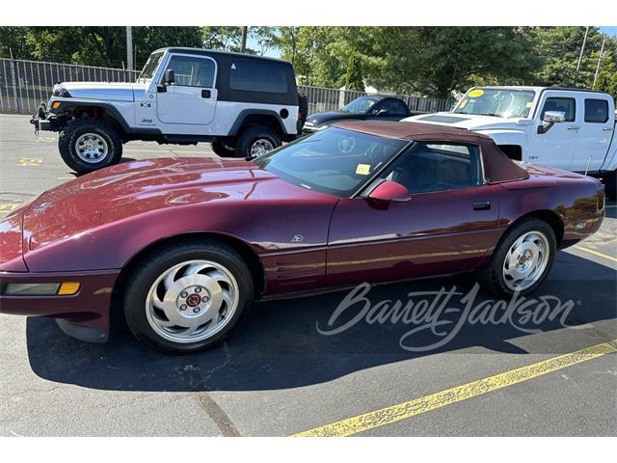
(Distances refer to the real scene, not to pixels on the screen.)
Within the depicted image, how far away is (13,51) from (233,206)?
39.6m

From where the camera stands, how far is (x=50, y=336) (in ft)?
9.65

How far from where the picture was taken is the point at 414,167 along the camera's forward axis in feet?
11.5

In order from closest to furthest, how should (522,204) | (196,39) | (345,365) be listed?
(345,365) < (522,204) < (196,39)

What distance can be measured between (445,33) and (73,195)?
22.0 metres

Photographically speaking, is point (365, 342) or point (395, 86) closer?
point (365, 342)

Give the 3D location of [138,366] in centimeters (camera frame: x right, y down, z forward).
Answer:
(-99, 79, 271)

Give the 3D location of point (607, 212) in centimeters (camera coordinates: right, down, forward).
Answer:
(515, -32, 799)

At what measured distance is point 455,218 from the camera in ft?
11.5

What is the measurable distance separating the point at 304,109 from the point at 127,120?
11.9 ft

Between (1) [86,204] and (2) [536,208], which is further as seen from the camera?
(2) [536,208]

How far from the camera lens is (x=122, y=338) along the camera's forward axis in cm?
298

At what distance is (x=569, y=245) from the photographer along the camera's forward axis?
4371 millimetres

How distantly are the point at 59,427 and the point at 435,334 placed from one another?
2430 mm

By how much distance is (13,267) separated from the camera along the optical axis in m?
2.41

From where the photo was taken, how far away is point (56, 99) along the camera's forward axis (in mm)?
7402

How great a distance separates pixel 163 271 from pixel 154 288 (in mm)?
115

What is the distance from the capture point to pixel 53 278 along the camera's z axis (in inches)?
95.1

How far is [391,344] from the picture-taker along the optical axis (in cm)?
320

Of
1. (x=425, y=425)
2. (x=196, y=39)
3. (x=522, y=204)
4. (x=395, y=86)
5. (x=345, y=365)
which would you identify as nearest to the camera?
(x=425, y=425)

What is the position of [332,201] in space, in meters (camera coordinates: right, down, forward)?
(0.16, -0.20, 3.12)

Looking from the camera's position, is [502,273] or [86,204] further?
[502,273]

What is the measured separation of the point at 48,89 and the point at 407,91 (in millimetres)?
17235
